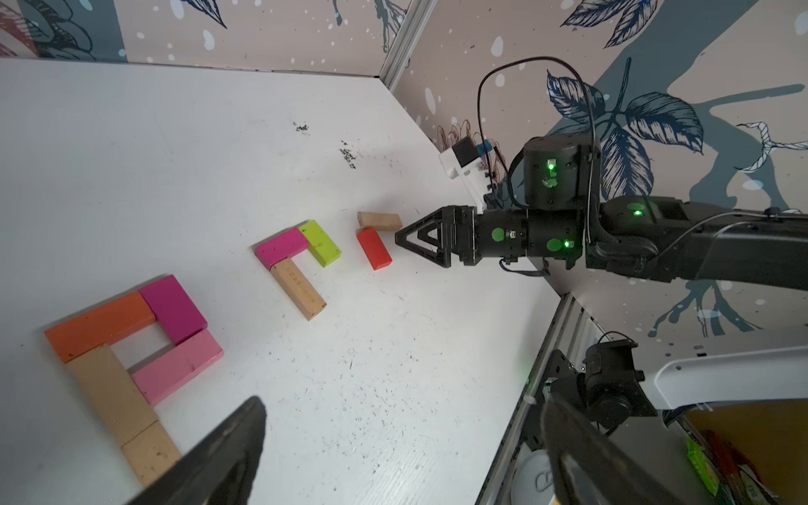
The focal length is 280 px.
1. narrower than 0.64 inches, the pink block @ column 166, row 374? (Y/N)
N
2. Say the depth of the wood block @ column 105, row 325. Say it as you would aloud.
nine inches
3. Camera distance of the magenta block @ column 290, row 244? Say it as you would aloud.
fourteen inches
